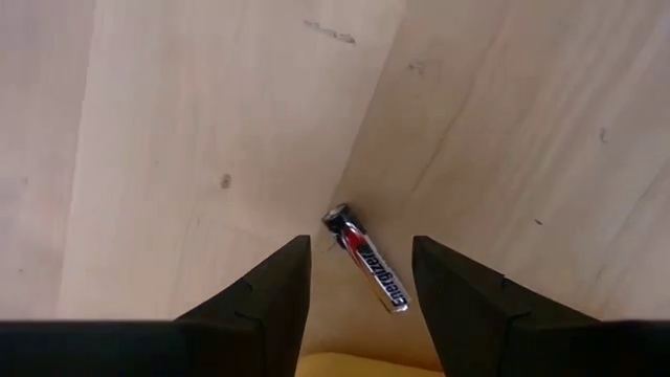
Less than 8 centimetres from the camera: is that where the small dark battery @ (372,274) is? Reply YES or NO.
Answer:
NO.
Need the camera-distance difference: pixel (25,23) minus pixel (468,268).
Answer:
3.1 centimetres.
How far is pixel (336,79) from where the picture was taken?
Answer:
10.7 centimetres.
